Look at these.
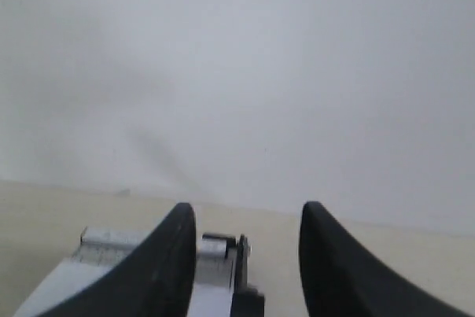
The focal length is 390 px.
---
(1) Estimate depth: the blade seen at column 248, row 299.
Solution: 0.23 meters
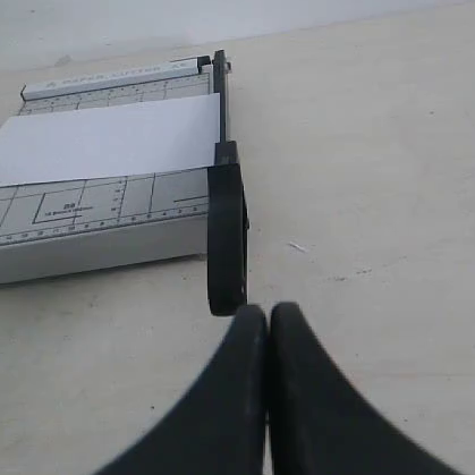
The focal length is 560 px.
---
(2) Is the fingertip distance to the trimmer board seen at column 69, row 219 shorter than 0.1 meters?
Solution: no
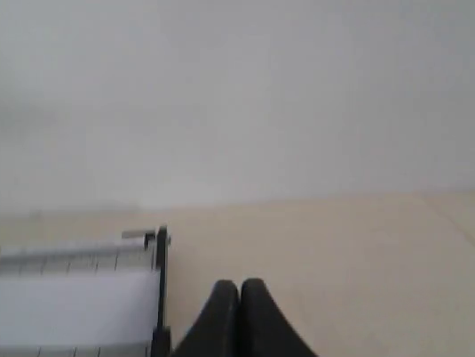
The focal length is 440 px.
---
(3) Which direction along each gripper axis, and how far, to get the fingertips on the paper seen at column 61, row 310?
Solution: left 0.17 meters, down 0.18 meters and forward 0.26 meters
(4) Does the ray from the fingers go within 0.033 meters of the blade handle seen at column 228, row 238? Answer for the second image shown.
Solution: no
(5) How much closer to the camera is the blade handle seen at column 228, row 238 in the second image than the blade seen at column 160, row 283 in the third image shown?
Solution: 0.16 meters
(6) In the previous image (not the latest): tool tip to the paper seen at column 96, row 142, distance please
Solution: 0.36 meters
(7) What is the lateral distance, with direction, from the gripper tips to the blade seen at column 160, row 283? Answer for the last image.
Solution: left 0.08 meters
